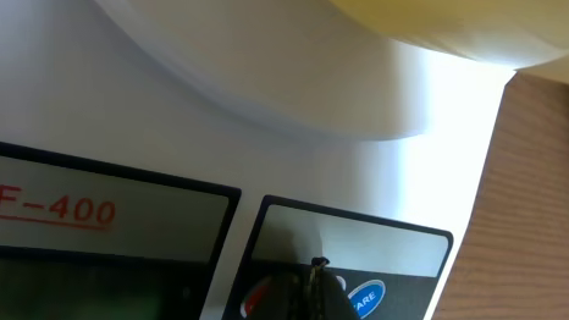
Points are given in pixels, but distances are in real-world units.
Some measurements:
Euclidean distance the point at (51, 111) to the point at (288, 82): 4 cm
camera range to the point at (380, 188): 10 cm
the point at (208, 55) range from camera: 7 cm
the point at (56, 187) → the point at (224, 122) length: 3 cm
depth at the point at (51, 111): 6 cm
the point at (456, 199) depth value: 12 cm
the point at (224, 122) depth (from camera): 8 cm
